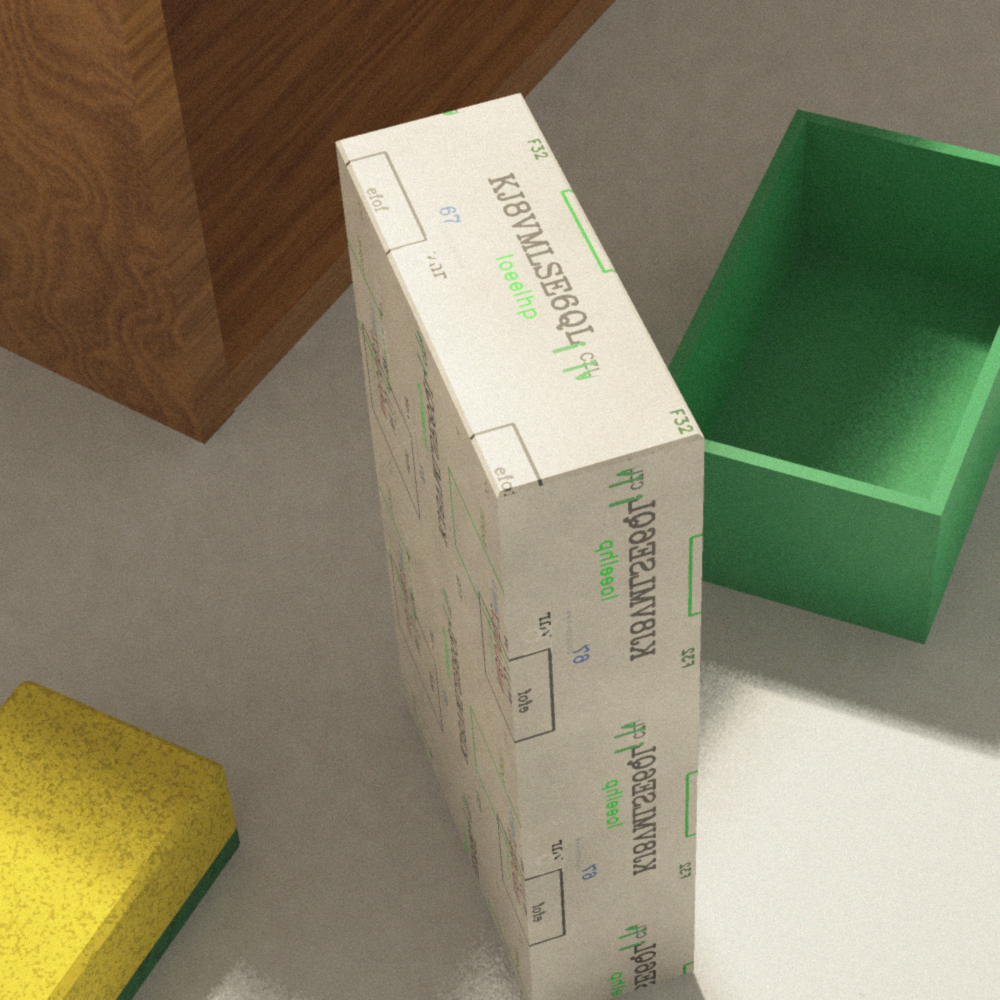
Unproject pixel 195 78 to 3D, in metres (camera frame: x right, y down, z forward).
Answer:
(-0.088, -0.122, 0.768)

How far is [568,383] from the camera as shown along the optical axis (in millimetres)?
458

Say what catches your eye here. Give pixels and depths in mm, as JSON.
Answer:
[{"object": "box", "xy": [534, 542], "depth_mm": 455}]

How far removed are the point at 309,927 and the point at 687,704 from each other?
0.436 feet

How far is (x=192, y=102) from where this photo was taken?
0.762 meters

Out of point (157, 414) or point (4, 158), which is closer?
point (4, 158)

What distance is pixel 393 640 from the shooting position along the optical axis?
0.649m

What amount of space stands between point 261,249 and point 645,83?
13.4 cm

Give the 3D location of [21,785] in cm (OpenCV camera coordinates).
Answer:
(-10.6, 6.3, 58.7)

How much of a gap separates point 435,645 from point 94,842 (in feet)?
0.288

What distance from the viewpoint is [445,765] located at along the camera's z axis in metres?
0.601

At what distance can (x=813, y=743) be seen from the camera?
0.624 metres

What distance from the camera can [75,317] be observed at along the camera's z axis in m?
0.687

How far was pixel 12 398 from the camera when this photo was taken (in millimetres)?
708

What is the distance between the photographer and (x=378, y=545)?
0.669 meters

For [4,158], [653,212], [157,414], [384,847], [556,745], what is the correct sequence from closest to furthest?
[556,745], [384,847], [4,158], [157,414], [653,212]

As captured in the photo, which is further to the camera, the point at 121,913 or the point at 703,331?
the point at 703,331

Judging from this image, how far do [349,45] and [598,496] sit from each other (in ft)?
1.162
